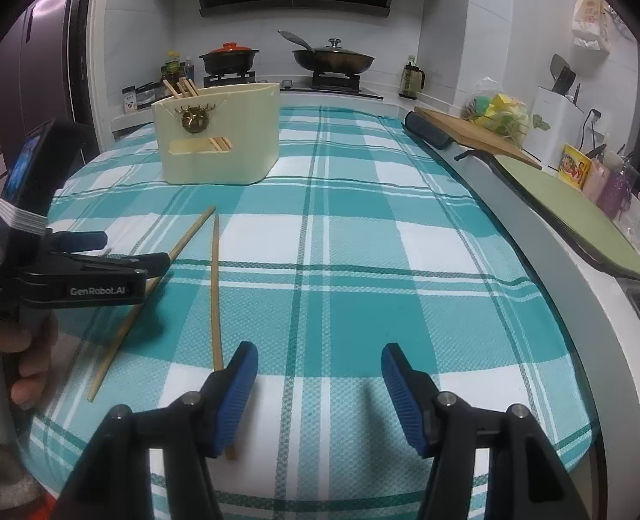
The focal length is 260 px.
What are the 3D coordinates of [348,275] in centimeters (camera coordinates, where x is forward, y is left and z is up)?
(21.2, -2.3, -1.2)

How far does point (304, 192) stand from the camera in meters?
0.311

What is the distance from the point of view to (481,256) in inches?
9.68

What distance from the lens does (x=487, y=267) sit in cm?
23.2

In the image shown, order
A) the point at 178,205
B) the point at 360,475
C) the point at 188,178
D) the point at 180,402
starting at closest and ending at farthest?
the point at 180,402 → the point at 360,475 → the point at 178,205 → the point at 188,178

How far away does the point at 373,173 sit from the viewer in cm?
37.0

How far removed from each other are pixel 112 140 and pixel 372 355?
1092mm

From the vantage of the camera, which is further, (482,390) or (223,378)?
(482,390)

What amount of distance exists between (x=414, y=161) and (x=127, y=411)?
0.508 m

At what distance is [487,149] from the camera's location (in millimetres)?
367

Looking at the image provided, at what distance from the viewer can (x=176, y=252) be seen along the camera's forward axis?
21.6 centimetres

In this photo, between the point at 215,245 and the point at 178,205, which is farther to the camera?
the point at 178,205

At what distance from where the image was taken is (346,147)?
0.453 metres

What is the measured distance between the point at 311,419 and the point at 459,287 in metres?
0.165

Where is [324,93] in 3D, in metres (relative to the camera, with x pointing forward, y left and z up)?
(0.736, -0.015, 0.546)

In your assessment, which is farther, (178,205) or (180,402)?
(178,205)

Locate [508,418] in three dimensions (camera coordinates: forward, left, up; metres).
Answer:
(0.059, -0.064, -0.052)

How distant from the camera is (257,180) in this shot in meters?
0.325

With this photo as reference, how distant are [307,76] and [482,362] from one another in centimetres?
137.3

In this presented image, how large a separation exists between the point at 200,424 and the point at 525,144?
97.2cm

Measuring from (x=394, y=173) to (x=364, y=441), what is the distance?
0.363m

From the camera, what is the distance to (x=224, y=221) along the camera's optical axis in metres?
0.259

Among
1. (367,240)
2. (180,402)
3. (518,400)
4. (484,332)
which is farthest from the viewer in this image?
(367,240)
